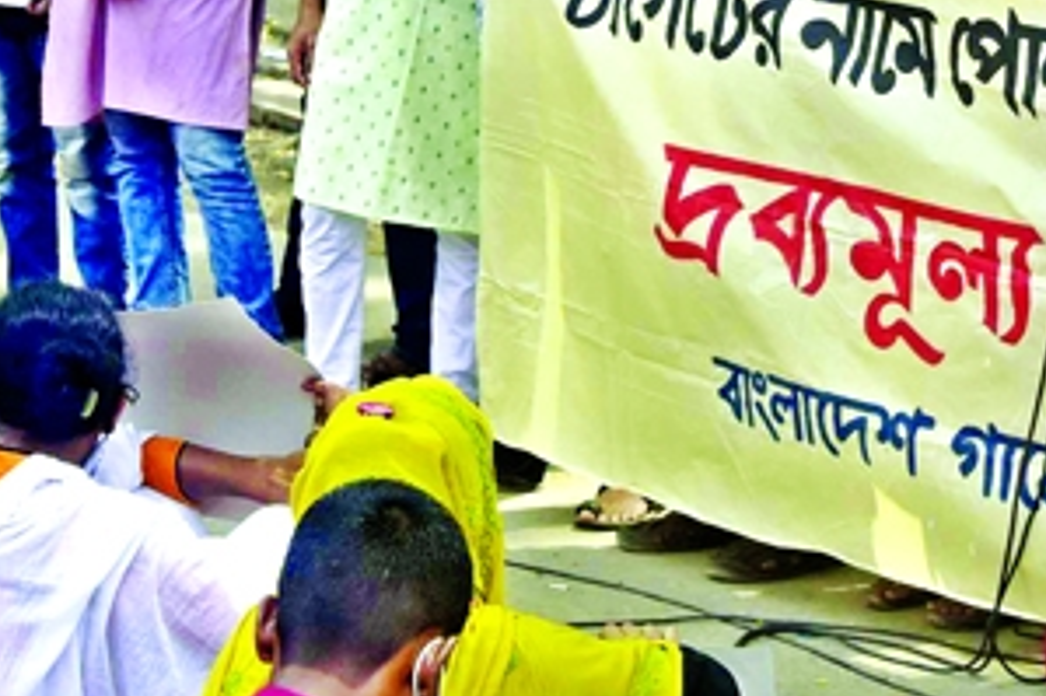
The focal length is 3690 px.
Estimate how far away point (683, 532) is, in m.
7.141
